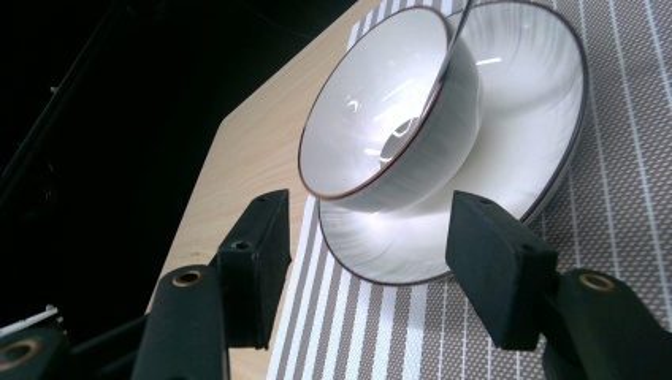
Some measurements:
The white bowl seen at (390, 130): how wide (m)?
0.103 m.
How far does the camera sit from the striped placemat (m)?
0.222 m.
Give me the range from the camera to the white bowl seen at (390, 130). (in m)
0.236 m.
